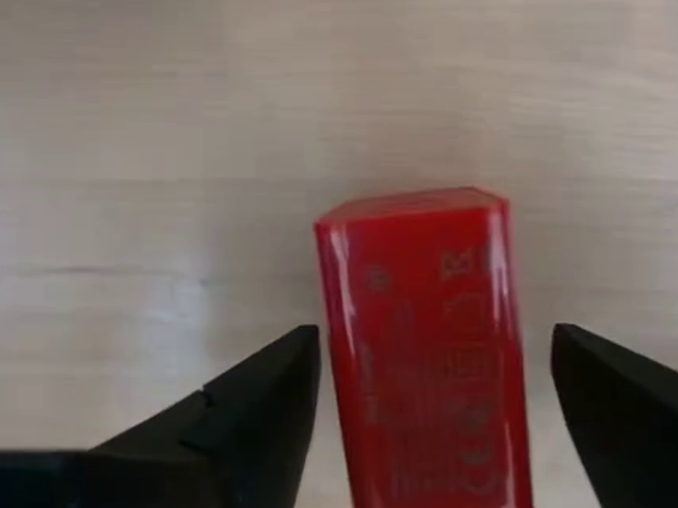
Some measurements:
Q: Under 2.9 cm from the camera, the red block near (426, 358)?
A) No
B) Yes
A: A
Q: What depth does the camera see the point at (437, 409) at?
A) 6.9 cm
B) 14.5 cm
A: A
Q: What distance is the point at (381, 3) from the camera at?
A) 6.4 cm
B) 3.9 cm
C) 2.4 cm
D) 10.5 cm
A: D
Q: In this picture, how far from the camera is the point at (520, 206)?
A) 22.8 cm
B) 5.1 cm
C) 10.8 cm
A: C
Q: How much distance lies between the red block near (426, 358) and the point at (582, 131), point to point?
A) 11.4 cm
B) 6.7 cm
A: B
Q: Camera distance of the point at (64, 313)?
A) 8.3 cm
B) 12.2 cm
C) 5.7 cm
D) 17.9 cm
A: B
